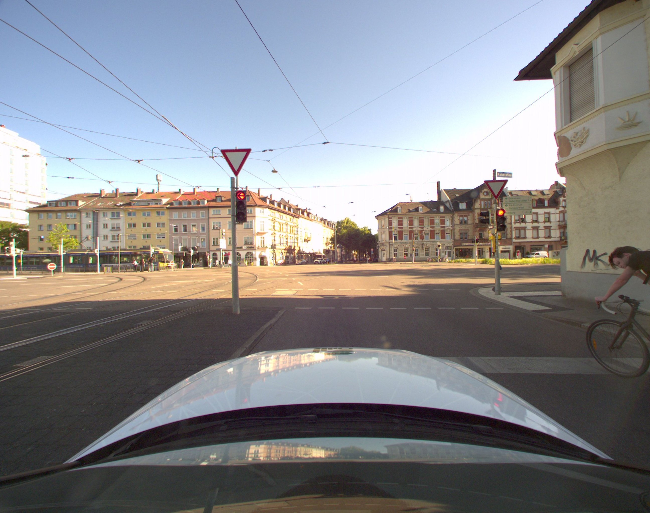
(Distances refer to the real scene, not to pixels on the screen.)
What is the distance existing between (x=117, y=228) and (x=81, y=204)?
10447mm

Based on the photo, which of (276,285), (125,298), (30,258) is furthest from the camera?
(30,258)

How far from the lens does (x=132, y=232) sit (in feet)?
192

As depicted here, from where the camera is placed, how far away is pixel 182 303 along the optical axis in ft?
25.8

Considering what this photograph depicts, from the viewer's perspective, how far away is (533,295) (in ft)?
26.9

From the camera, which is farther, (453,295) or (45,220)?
(45,220)

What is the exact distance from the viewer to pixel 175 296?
9.18 metres

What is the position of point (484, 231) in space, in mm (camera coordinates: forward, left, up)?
(56667, -36164, 5349)

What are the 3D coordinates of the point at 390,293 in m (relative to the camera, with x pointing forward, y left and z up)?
(9.43, -2.35, -1.48)

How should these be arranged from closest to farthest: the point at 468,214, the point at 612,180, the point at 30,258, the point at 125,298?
the point at 612,180, the point at 125,298, the point at 30,258, the point at 468,214

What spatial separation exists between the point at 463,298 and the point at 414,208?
55.0m

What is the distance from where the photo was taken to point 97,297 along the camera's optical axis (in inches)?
379

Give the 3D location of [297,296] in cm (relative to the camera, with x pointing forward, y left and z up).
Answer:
(886, 116, -148)

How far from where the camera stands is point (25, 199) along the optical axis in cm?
7795

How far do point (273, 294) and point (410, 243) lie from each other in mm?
52659

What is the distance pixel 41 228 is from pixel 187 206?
3686cm

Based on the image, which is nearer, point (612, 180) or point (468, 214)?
point (612, 180)

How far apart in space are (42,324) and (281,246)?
61591 millimetres

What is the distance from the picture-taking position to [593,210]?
22.2 feet

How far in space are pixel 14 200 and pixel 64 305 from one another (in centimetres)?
11292

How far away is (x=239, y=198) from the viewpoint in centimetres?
633

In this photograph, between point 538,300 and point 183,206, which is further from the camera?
point 183,206

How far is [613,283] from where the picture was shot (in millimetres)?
2925
